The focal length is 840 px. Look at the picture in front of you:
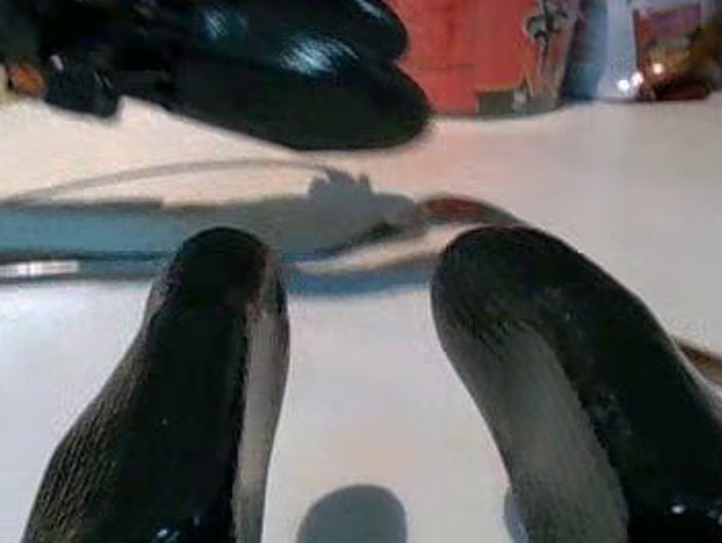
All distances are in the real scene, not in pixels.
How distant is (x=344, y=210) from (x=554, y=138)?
0.150 meters

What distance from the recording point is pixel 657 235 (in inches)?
10.43

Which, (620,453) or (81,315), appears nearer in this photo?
(620,453)

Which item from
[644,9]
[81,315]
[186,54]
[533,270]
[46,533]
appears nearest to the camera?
[46,533]

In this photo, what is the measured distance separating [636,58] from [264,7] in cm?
32.7

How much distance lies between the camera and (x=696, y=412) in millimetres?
67

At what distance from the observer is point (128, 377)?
7.1 centimetres

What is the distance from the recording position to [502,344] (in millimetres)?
85

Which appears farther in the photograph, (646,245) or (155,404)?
(646,245)

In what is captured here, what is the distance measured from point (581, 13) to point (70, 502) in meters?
0.451

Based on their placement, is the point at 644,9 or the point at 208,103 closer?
the point at 208,103

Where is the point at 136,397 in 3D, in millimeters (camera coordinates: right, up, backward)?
(-18, -10, -68)

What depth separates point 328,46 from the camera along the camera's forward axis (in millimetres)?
182

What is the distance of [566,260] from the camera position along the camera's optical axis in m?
0.087

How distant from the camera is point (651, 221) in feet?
0.920

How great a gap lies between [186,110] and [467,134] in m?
0.230

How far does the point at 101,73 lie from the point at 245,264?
11.3cm

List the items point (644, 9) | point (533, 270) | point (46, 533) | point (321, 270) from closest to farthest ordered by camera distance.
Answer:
point (46, 533) < point (533, 270) < point (321, 270) < point (644, 9)

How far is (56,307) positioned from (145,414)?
0.519 feet

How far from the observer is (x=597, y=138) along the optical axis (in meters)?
0.393

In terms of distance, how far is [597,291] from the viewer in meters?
0.080

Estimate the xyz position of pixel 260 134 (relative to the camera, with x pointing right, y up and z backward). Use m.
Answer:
(-0.024, 0.032, -0.190)

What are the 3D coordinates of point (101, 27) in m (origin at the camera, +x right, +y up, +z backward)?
(-0.057, 0.054, -0.177)
